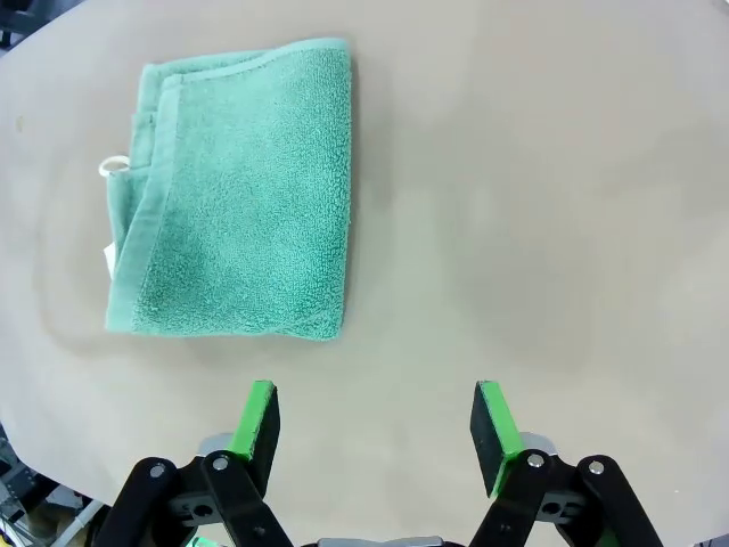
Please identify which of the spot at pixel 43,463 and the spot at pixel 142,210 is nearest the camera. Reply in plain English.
The spot at pixel 142,210 is closer to the camera.
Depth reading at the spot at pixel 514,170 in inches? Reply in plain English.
10 inches from the camera.
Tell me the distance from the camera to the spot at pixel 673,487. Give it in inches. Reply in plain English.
Roughly 11 inches from the viewpoint.
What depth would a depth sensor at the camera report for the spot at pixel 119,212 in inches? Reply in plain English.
Maybe 11 inches.
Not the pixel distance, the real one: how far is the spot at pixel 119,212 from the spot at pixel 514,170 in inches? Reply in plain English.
My estimate is 12 inches.
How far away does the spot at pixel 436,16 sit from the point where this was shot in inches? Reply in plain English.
It's 9 inches away.
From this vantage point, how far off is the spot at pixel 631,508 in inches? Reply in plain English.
It's 3 inches away.
